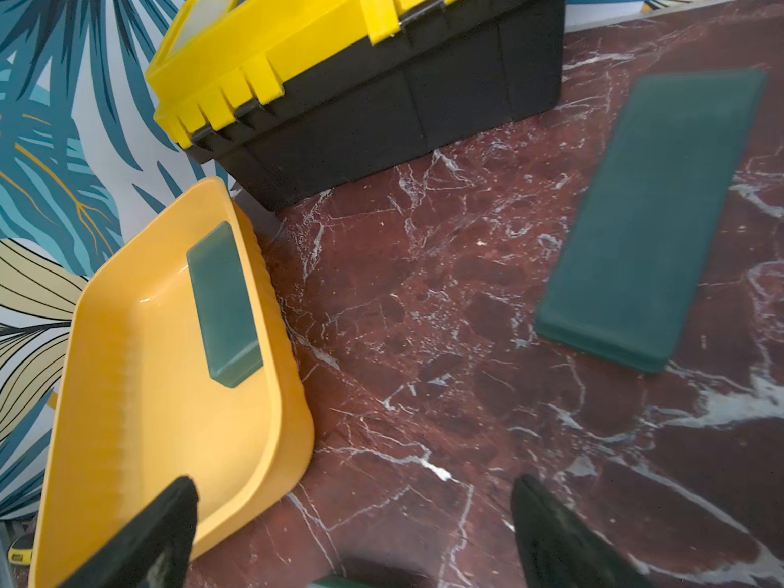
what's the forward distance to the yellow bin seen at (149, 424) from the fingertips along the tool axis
roughly 211 millimeters
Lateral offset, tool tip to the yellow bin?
222 millimeters left
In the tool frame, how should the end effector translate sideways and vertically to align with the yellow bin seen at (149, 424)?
222 millimeters left; 192 millimeters down
